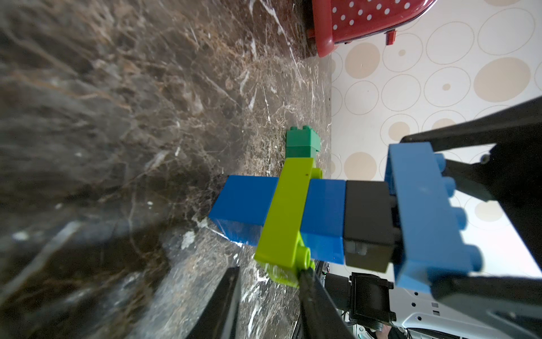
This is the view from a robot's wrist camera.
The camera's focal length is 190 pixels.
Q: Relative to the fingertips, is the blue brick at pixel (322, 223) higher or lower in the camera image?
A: higher
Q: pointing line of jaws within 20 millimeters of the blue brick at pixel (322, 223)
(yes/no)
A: no
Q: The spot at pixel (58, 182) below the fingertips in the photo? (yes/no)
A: no
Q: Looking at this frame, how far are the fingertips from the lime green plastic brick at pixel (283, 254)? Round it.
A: roughly 2 centimeters
